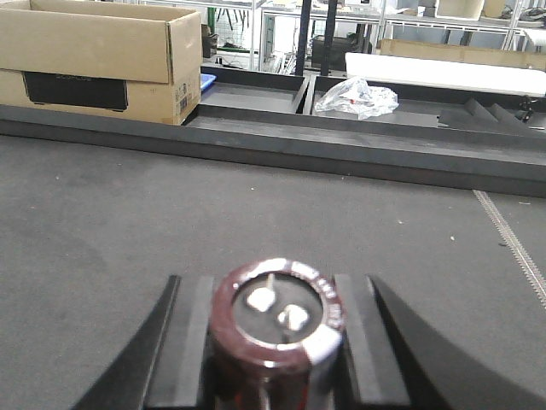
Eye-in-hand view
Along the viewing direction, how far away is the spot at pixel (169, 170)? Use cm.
About 93.8 centimeters.
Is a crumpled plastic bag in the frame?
Yes.
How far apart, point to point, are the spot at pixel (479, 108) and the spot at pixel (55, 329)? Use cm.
About 171.9 centimeters.
